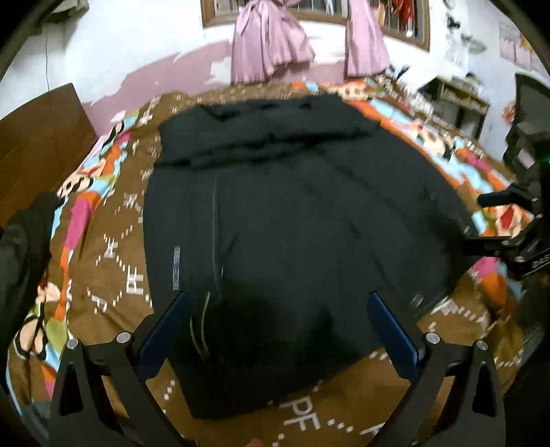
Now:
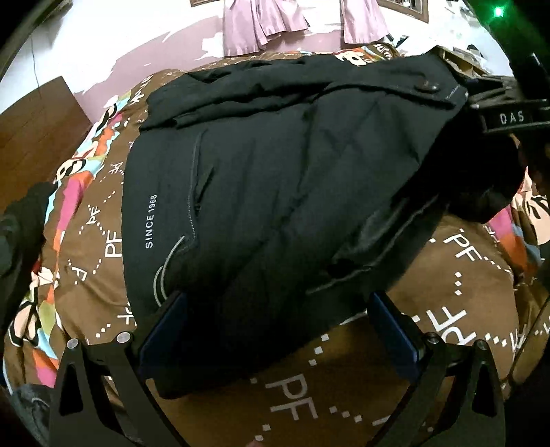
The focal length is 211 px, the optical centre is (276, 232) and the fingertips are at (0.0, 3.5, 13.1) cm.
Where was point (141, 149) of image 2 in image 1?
[157, 187]
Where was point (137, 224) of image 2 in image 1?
[163, 272]
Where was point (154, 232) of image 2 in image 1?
[181, 283]
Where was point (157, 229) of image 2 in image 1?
[184, 280]
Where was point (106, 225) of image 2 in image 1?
[126, 260]
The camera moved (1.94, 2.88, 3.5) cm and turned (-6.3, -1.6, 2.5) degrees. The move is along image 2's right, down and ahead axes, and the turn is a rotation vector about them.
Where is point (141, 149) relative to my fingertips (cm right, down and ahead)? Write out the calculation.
Match in image 1: (157, 187)
Lens distortion: too large to triangulate
Depth by eye: about 23.2 cm
Right of the camera: about -18.7 cm
Down from the camera: about -11.5 cm
Offset = (right, down, depth) - fingertips = (-18.7, -11.5, 23.2) - (0.0, 3.5, 13.1) = (-18.7, -15.0, 10.1) cm
Between the fingers? no
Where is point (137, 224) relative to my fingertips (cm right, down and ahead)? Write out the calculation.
Match in image 1: (163, 272)
Lens distortion: too large to triangulate
Depth by eye: about 15.5 cm
Right of the camera: about -12.1 cm
Down from the camera: about -0.7 cm
Offset = (right, down, depth) - fingertips = (-12.1, -0.7, 15.5) - (0.0, 3.5, 13.1) = (-12.1, -4.2, 2.4) cm
Between the fingers? no
